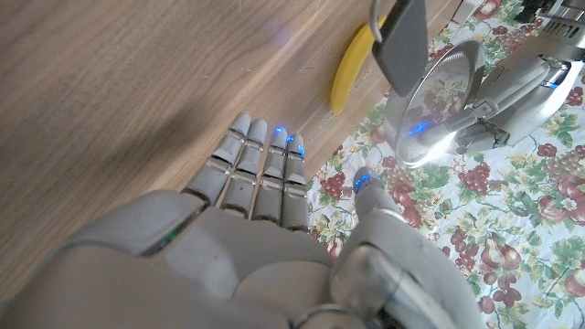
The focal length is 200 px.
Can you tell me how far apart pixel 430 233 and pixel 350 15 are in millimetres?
590

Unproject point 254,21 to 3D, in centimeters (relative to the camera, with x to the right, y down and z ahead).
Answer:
(-3.7, -12.3, 18.2)

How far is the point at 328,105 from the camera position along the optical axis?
420mm

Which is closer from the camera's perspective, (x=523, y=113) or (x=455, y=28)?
(x=523, y=113)

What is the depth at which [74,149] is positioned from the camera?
5.65 inches

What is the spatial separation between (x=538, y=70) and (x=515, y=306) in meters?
0.622

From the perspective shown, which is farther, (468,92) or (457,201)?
(457,201)

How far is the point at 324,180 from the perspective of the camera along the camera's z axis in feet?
2.326

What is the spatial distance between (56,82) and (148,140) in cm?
6.7

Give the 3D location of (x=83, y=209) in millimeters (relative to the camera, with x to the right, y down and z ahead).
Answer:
(-183, 30, 176)

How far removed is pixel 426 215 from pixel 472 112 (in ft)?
1.523

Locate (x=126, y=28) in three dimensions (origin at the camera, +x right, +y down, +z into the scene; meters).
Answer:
(-0.103, -0.080, 0.124)

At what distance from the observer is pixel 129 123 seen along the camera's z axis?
0.522 feet

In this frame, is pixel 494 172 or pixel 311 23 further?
pixel 494 172

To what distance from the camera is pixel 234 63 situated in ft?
0.637

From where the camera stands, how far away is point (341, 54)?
32.8cm

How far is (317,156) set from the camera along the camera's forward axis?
1.969ft

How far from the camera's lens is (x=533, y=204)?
0.568 metres

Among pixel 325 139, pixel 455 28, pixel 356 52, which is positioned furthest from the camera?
pixel 455 28

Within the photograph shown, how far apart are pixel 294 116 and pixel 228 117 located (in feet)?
0.453

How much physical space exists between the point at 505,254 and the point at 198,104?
0.805 meters

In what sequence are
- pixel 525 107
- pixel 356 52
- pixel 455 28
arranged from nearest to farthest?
pixel 525 107
pixel 356 52
pixel 455 28

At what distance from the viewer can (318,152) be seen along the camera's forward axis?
0.577 m
